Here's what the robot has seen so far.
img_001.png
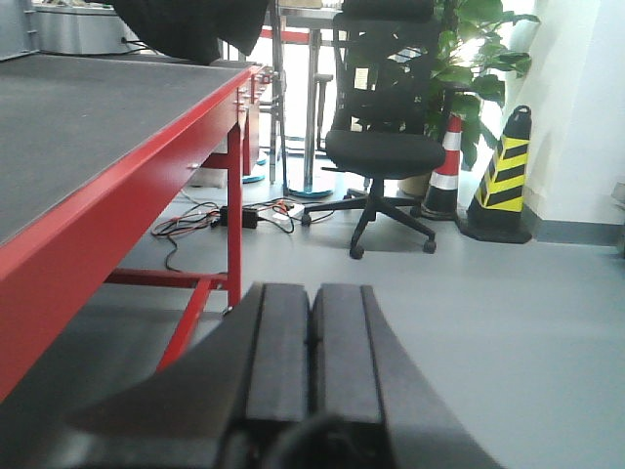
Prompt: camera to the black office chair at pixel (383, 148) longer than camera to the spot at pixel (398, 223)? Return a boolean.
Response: false

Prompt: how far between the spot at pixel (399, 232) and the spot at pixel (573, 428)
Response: 1.24 m

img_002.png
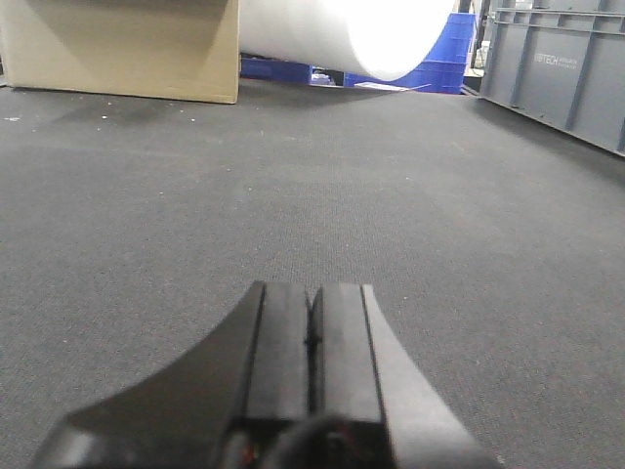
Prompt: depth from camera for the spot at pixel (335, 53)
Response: 1.10 m

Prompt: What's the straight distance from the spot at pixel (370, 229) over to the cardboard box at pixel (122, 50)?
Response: 0.71 m

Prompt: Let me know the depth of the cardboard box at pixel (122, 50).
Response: 0.95 m

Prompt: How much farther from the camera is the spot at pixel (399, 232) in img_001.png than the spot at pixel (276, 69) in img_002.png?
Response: 1.02 m

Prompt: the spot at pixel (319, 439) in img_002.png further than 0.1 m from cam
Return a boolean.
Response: false

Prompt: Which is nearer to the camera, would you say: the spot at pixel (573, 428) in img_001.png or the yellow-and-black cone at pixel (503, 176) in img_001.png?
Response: the spot at pixel (573, 428) in img_001.png

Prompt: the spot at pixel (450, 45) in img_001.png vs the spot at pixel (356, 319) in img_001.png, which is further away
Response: the spot at pixel (450, 45) in img_001.png

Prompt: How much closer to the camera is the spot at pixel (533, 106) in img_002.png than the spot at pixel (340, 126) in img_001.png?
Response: 1.35 m

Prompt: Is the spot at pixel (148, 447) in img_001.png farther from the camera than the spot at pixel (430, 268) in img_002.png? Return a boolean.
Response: false

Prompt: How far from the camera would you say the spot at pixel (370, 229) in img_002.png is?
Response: 0.49 m

